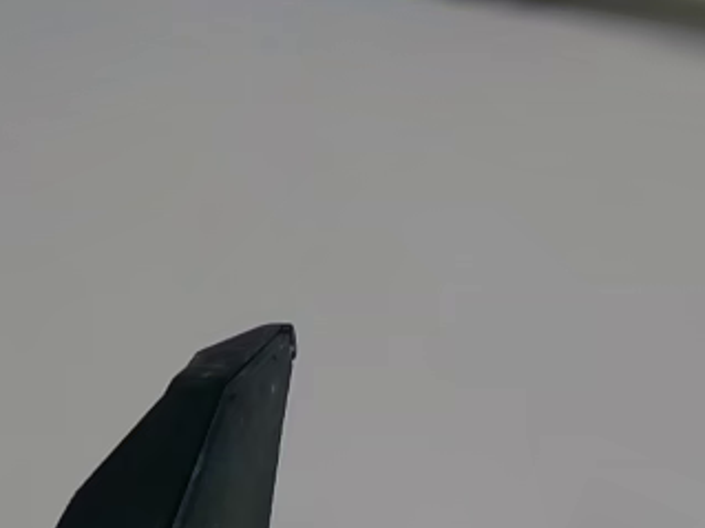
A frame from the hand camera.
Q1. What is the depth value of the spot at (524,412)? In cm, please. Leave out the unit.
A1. 24.6

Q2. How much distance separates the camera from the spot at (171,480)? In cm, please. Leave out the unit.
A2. 8.4

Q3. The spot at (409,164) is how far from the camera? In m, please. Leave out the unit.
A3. 0.356

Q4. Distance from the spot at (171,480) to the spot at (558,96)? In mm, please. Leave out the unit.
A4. 337

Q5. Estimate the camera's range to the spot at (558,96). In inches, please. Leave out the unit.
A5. 15.3

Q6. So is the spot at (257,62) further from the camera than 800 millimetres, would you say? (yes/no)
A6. no

